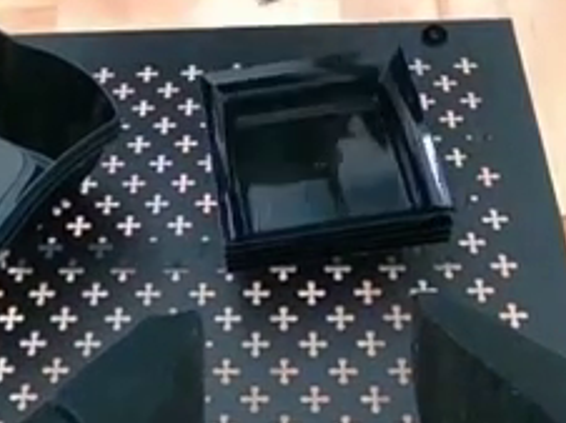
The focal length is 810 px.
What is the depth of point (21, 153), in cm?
26.1
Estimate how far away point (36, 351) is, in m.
0.231
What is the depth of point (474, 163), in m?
0.258
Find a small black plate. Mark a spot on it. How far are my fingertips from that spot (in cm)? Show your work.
Where the fingertips would meet: pixel (300, 322), depth ≈ 11.0 cm
Small black plate: pixel (326, 168), depth ≈ 23.3 cm
Ahead = object depth - fingertip depth = 23.3 - 11.0 = 12.3 cm
Right of the fingertips ≈ 1.9 cm
Down from the fingertips ≈ -2.3 cm
Distance = √(ahead² + right² + down²) = √(12.3² + 1.9² + (-2.3)²) = 12.7 cm
